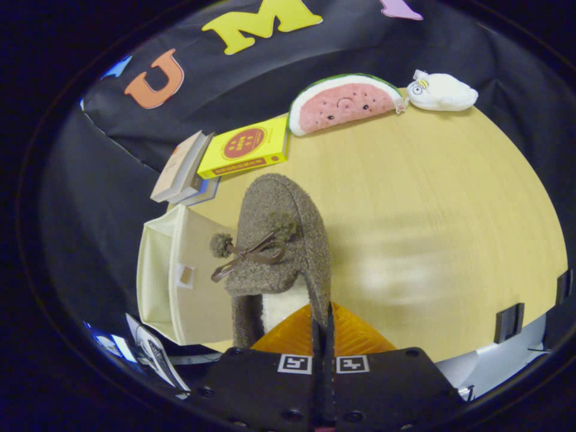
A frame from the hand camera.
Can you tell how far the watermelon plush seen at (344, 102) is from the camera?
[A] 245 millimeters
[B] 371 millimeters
B

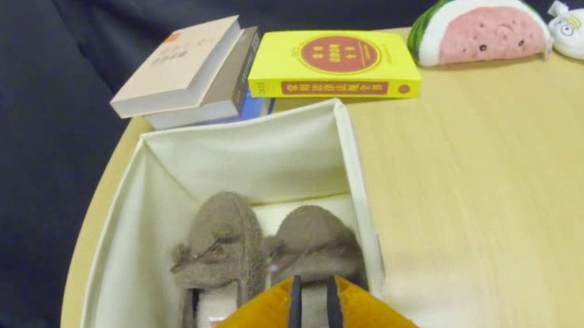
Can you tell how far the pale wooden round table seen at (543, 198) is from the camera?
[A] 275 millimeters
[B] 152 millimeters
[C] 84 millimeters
A

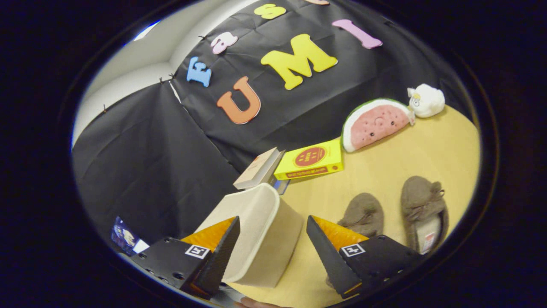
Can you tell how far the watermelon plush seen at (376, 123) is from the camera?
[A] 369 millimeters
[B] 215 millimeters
A

